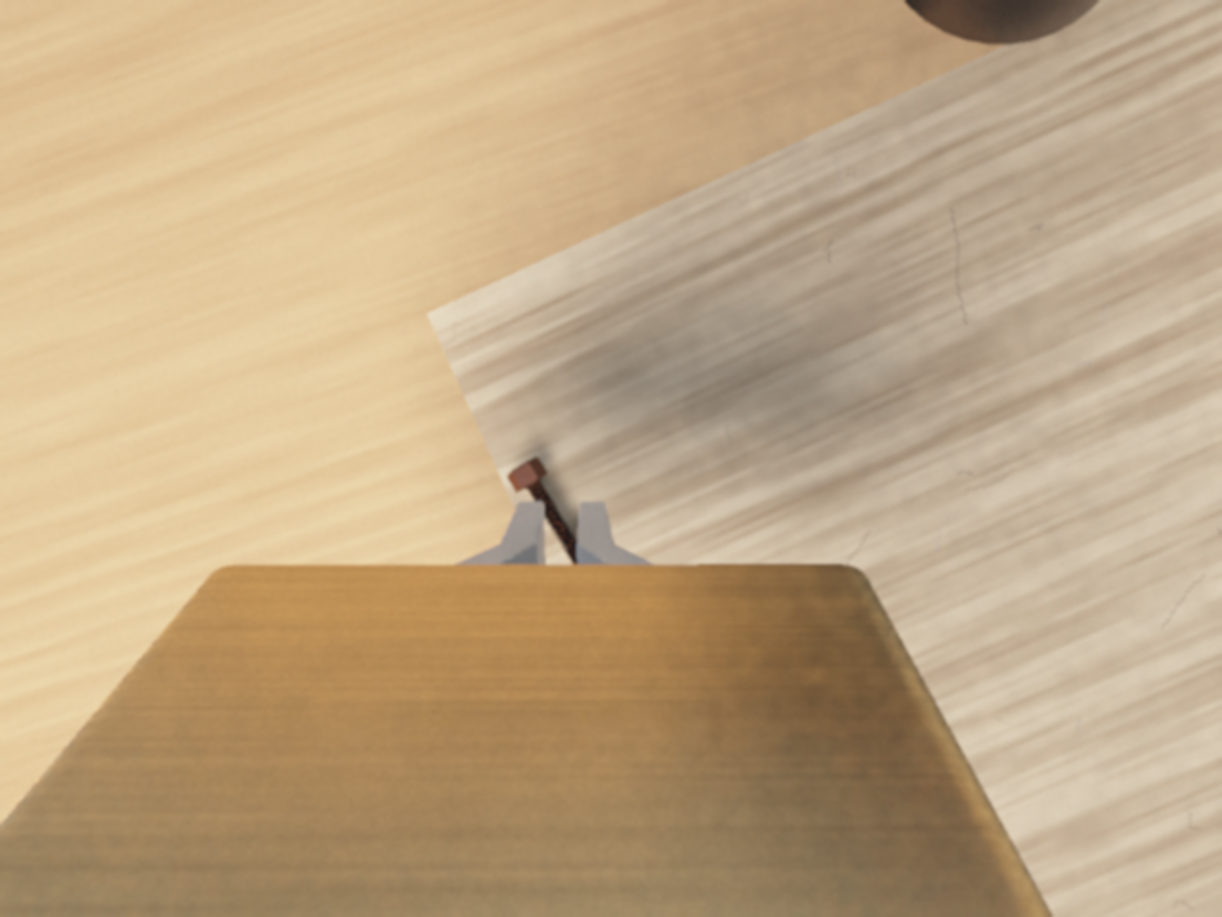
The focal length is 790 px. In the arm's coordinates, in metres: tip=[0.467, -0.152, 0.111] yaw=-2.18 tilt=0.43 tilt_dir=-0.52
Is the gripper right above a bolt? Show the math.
Bolt: pixel (531, 482)
Spot straight below the gripper: (580, 519)
Gap right in the picture ≈ -0.013 m
Gap up in the picture ≈ 0.012 m
Picture right, in the arm's axes = (cos(yaw), sin(yaw)) = (cos(-2.18), sin(-2.18)) = (-0.572, -0.820)
Picture up, in the arm's axes = (-sin(yaw), cos(yaw)) = (0.820, -0.572)
Move = gap right · picture right + gap up · picture up = -0.013 · (-0.572, -0.820) + 0.012 · (0.820, -0.572) = (0.017, 0.004) m
Goal = tip + move = (0.467, -0.152) + (0.017, 0.004) = (0.484, -0.148) m
Length of the move = √(0.017² + 0.004²) = 0.017 m
Lined up (within 0.02 m)? 0.017 < 0.02, so yes
